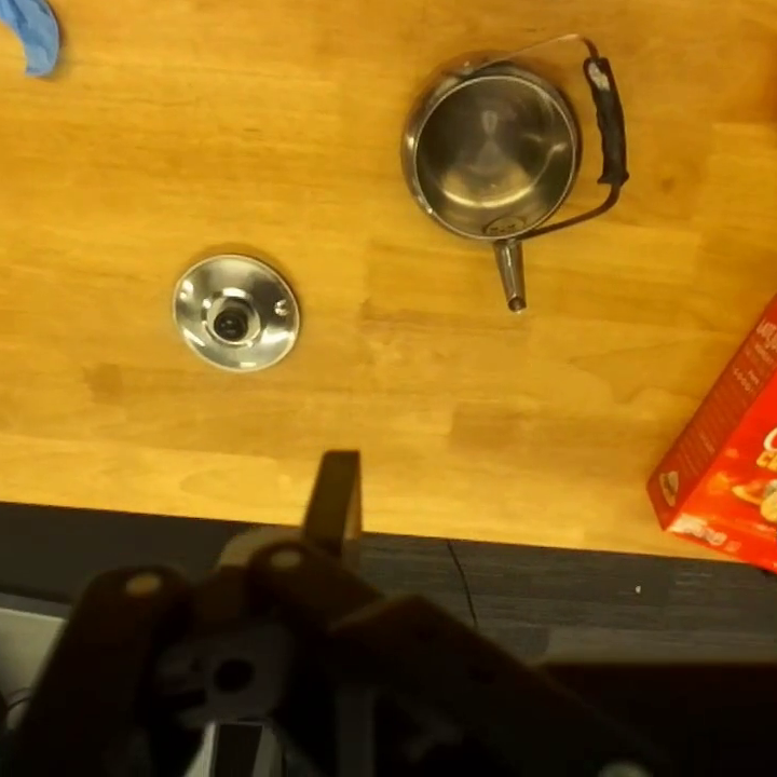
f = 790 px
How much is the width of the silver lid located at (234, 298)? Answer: 9.3 centimetres.
